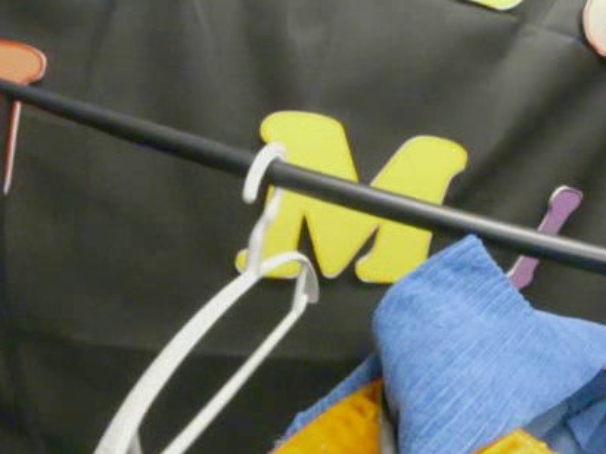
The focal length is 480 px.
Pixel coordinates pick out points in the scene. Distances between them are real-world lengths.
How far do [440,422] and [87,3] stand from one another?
0.646 m

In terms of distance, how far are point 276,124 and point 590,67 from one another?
62.3 centimetres

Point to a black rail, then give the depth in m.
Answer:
[431, 211], 0.230 m

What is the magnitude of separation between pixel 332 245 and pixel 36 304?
0.477 meters

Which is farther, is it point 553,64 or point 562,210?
point 562,210

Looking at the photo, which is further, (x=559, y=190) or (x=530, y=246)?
(x=559, y=190)

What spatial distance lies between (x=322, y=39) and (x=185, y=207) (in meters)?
0.327

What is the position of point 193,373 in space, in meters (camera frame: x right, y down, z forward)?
(-0.191, 0.276, 0.743)

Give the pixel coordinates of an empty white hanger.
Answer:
[180, 385]

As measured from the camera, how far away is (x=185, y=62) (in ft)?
1.917

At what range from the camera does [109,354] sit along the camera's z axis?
2.278 ft

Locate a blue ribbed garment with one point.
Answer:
(490,344)

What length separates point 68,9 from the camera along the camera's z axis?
0.511m

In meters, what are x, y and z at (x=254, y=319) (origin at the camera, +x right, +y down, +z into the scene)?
(-0.080, 0.163, 0.727)

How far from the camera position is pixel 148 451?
2.637 feet

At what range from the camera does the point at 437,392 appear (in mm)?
115

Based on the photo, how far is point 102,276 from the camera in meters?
0.647

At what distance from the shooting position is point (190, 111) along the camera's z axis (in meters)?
0.611

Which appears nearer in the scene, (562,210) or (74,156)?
(74,156)

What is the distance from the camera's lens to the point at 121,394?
0.727m
